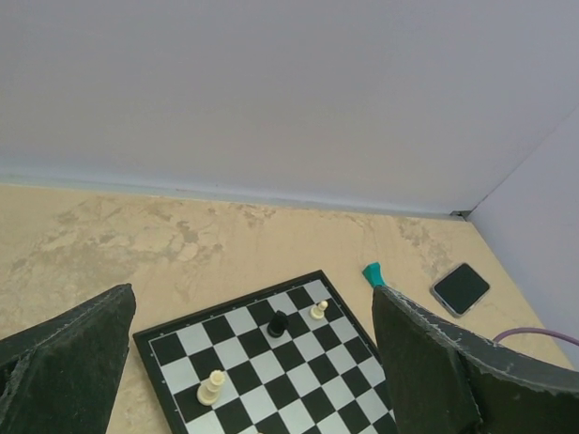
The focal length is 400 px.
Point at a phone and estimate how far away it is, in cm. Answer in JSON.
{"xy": [460, 288], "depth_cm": 78.0}
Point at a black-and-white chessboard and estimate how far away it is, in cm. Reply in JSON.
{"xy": [305, 389], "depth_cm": 51.5}
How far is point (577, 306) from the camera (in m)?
0.78
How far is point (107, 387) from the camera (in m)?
0.12
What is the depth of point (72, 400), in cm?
10.1
